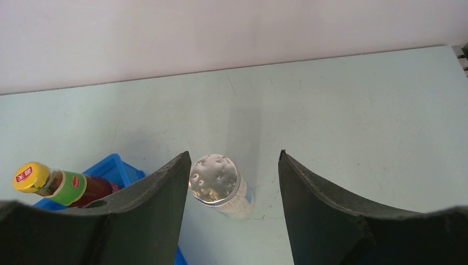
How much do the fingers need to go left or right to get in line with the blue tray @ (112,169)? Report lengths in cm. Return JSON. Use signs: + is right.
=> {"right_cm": -20.0}
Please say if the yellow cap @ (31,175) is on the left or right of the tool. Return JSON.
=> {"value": "left"}
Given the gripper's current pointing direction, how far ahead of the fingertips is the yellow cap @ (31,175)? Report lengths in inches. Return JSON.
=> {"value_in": 1.7}
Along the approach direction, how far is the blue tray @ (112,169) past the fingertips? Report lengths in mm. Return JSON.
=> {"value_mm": 115}
